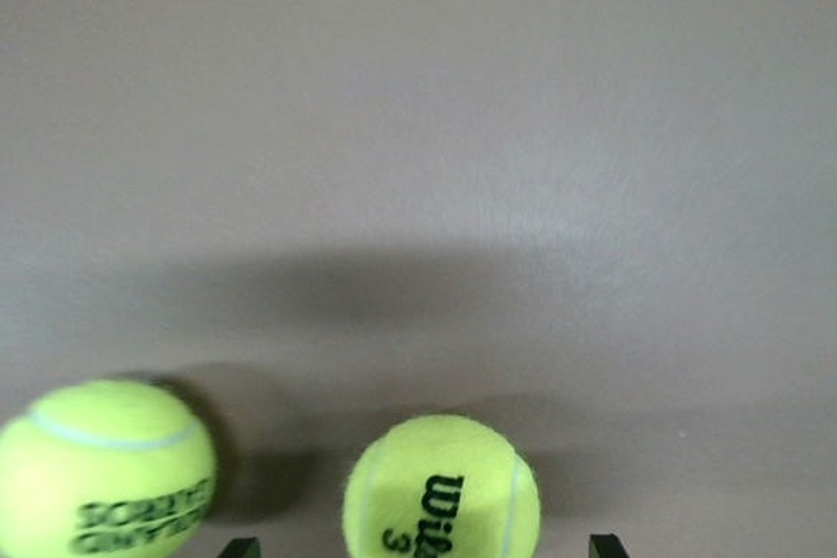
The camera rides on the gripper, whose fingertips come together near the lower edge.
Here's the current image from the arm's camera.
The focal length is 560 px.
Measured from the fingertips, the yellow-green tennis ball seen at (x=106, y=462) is 0.107 metres away.
